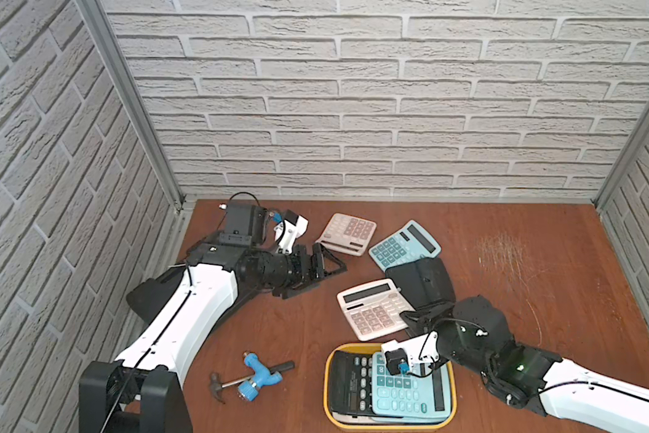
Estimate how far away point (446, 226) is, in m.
1.165
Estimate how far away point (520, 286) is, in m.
1.060
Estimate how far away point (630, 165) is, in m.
1.130
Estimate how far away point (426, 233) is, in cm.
110.2
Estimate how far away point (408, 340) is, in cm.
71.2
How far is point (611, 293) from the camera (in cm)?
104.7
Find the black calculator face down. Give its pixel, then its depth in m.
(429, 281), 1.014 m
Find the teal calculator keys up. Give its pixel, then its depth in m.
(411, 242), 1.104 m
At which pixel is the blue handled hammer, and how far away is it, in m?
(249, 388), 0.862 m
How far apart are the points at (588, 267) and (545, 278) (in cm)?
12.1
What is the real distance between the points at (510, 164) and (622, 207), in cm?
32.0
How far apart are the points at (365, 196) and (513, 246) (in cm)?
42.5
